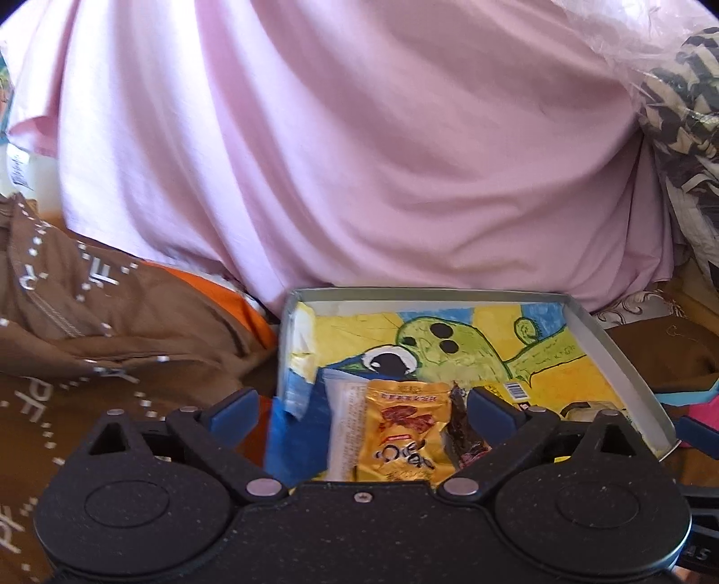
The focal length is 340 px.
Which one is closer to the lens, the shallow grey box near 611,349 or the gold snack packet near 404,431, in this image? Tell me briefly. The gold snack packet is closer to the camera.
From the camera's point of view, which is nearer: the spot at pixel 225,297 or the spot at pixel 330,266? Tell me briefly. the spot at pixel 225,297
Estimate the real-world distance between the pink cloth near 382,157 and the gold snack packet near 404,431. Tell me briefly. Best guess: 25.5 centimeters.
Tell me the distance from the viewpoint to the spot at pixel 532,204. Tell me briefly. 33.0 centimeters or so.
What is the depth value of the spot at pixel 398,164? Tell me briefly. 31.6 centimeters.
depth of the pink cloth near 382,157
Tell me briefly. Maybe 31.2 centimeters.
